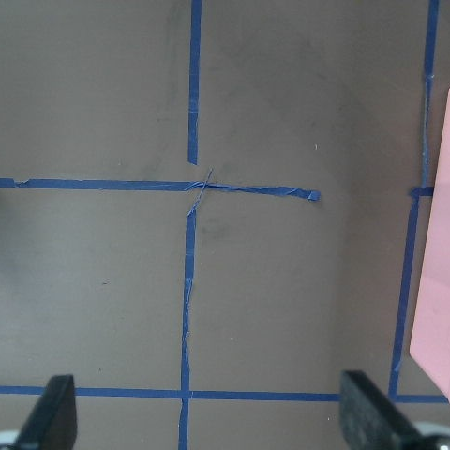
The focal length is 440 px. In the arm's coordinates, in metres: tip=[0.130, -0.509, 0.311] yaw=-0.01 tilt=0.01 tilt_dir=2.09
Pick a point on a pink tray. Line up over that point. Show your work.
Pink tray: pixel (440, 346)
Spot straight below the gripper: (187, 252)
Offset right in the image ≈ 0.243 m
Offset up in the image ≈ -0.088 m
Image right, in the arm's axes = (cos(yaw), sin(yaw)) = (cos(-0.01), sin(-0.01)) = (1.000, -0.010)
Image up, in the arm's axes = (-sin(yaw), cos(yaw)) = (0.010, 1.000)
Move = offset right * image right + offset up * image up = 0.243 * (1.000, -0.010) + (-0.088) * (0.010, 1.000) = (0.242, -0.090) m
New position = tip + move = (0.130, -0.509) + (0.242, -0.090) = (0.372, -0.599) m
Distance to move = sqrt(0.242^2 + (-0.090)^2) = 0.258 m
Lined up before the move (within 0.02 m)? 0.258 >= 0.02, so no
